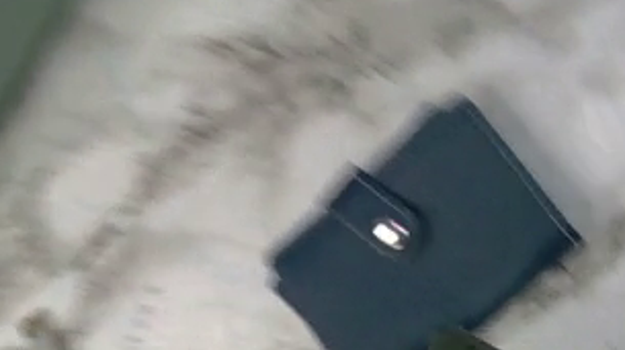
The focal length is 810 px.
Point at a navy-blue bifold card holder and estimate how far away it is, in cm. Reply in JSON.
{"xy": [433, 236], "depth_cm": 30.2}
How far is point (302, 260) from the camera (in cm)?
33.0
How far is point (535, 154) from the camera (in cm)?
30.3
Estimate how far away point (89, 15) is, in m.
0.40
